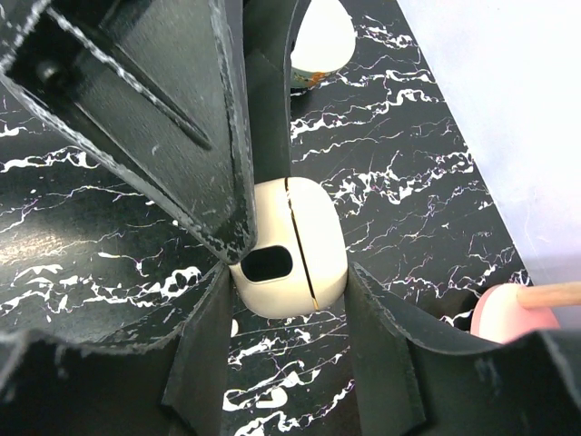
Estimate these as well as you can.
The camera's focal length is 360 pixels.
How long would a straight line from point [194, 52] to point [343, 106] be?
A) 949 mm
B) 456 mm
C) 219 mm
B
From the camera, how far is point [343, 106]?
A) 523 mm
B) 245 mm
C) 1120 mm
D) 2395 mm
A
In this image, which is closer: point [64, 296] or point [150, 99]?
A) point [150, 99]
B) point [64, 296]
A
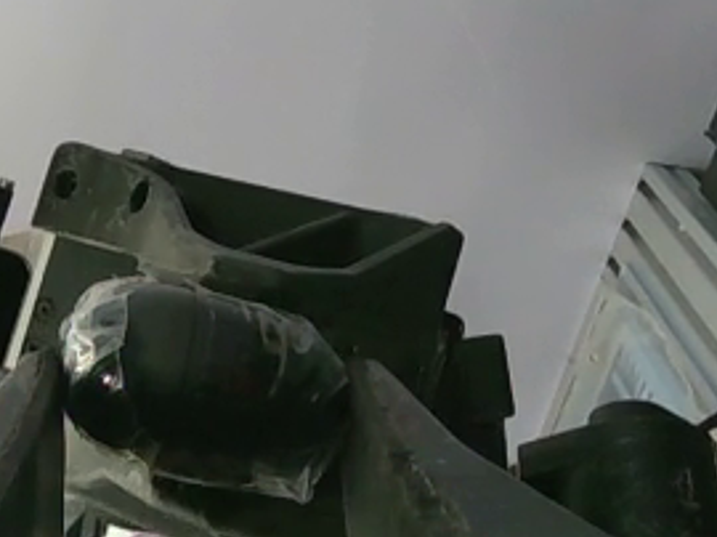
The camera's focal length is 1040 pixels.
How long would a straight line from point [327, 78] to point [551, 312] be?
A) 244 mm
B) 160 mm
A
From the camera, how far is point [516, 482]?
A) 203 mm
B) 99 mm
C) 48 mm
B
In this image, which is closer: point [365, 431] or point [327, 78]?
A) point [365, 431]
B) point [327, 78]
A
